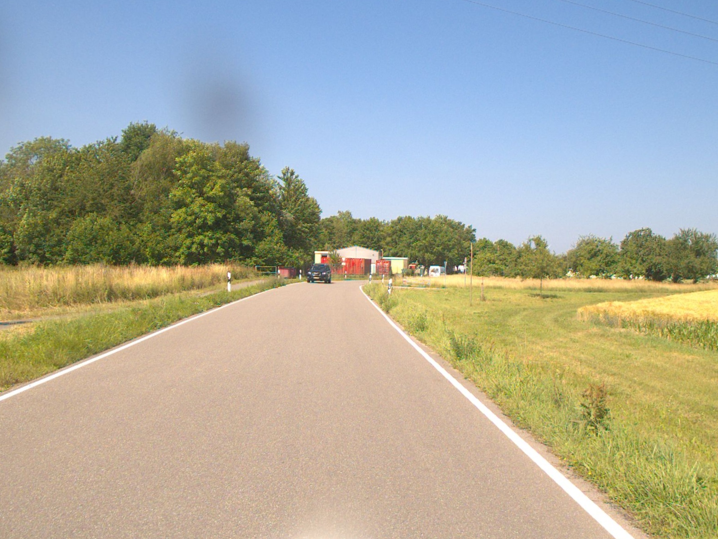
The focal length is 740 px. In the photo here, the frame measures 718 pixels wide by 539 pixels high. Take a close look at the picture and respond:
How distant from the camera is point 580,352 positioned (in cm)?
2112

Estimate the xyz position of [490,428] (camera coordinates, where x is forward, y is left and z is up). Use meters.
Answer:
(7.22, -1.27, -1.47)

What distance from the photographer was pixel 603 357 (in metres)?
19.8

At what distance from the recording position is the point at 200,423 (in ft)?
23.6

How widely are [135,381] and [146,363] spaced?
187cm

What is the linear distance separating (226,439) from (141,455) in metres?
0.86

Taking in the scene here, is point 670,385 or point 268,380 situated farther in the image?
point 670,385

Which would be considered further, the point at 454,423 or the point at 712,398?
the point at 712,398

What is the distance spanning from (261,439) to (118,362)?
19.8 feet

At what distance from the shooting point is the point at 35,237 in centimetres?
6754

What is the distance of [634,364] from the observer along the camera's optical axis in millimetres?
18525

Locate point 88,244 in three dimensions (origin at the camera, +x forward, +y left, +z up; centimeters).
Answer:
(6880, 2514, 222)

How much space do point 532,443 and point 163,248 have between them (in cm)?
7073

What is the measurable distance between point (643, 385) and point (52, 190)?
69.7 m

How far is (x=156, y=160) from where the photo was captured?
78315mm

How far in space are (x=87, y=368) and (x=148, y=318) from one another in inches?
269

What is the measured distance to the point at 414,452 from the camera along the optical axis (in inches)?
247

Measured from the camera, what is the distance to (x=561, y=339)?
24.9 meters

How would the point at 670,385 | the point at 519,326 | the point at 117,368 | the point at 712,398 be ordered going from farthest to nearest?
the point at 519,326 > the point at 670,385 > the point at 712,398 > the point at 117,368

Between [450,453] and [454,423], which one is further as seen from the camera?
[454,423]

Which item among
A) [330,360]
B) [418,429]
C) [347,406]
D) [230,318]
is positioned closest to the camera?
[418,429]

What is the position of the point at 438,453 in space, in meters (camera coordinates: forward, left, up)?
(6.24, -0.67, -1.47)

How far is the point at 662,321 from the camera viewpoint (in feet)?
103
